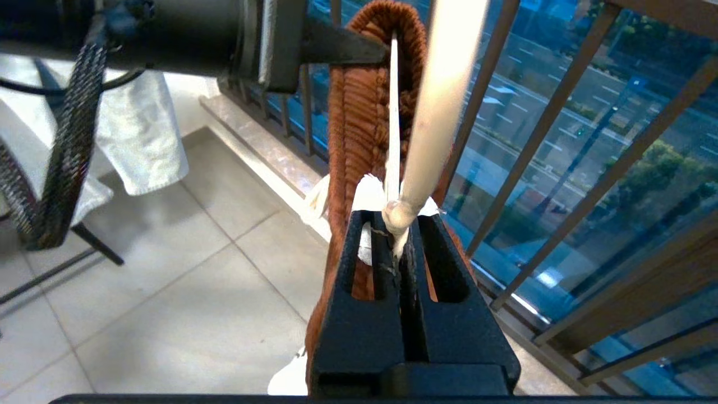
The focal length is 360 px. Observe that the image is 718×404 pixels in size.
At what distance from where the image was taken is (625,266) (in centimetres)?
65.7

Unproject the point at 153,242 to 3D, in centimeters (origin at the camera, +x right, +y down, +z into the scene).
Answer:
(-85.1, 15.0, 146.4)

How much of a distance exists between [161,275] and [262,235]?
404mm

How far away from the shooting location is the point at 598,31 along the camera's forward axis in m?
0.476

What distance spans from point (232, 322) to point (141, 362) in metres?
0.308

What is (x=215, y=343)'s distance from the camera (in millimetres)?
1230

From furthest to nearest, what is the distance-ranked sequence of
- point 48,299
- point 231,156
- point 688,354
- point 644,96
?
point 231,156, point 48,299, point 688,354, point 644,96

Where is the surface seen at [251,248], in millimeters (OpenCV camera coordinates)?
(-448, 173, 1458)

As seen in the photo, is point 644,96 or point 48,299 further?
point 48,299

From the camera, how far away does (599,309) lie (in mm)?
729

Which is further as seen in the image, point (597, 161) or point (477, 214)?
point (477, 214)

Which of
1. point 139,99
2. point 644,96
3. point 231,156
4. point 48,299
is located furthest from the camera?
point 231,156

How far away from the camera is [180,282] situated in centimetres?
136.2

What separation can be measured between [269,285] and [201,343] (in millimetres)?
298

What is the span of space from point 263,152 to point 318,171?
25.8 centimetres

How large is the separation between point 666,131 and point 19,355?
1811mm

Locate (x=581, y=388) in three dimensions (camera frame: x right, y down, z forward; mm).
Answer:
(536, 444, 870)

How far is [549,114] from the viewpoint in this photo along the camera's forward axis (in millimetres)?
594

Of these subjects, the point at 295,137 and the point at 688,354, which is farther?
the point at 295,137

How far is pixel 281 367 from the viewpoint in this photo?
3.901 ft

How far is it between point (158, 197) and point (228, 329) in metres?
0.731

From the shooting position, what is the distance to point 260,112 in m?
1.447

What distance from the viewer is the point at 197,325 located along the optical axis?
1266 millimetres
